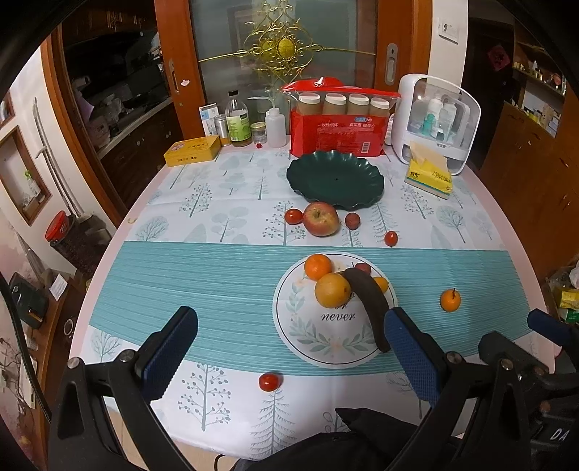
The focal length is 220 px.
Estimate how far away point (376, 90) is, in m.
0.463
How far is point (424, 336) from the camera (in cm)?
7.8
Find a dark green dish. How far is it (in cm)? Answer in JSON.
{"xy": [344, 180], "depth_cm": 54.0}
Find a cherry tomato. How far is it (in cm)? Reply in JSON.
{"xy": [294, 216], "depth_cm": 44.1}
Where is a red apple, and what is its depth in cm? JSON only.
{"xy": [320, 216], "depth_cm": 39.7}
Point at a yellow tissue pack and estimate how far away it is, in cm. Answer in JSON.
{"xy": [429, 174], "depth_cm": 48.6}
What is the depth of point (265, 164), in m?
0.612
